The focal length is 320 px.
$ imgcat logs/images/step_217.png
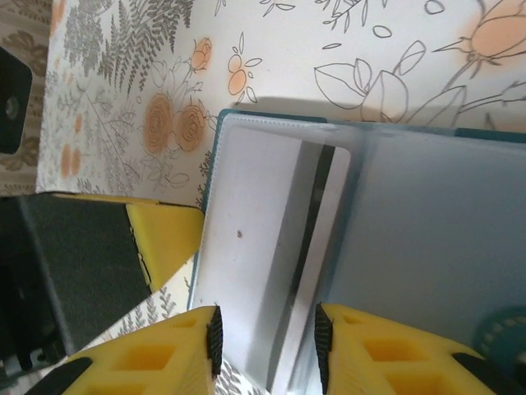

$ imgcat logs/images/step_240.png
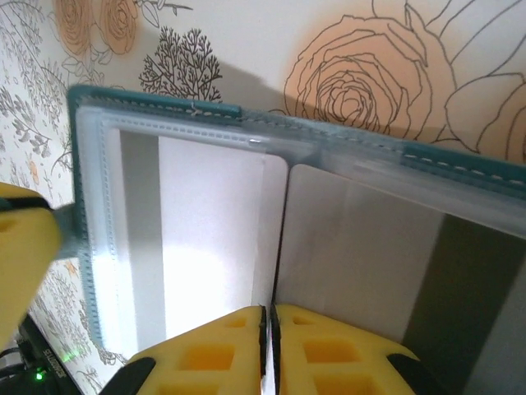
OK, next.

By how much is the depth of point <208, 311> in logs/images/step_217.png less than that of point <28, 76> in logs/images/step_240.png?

11.7 cm

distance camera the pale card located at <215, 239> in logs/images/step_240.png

9.1 cm

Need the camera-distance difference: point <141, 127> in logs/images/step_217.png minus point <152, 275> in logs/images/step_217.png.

10.2 cm

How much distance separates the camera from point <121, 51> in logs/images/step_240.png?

13.0 cm

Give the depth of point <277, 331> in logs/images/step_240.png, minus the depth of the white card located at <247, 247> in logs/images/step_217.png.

-3.9 cm

